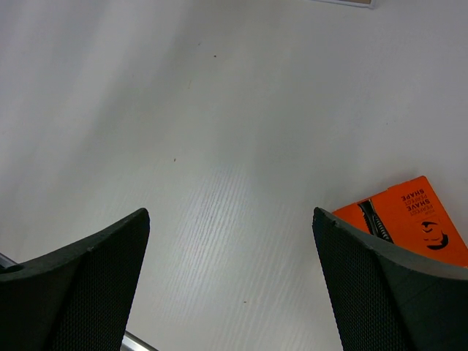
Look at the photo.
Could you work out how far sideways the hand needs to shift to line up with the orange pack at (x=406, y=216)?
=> right by 15.8 centimetres
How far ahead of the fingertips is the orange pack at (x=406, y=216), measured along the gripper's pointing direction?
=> 5.5 centimetres
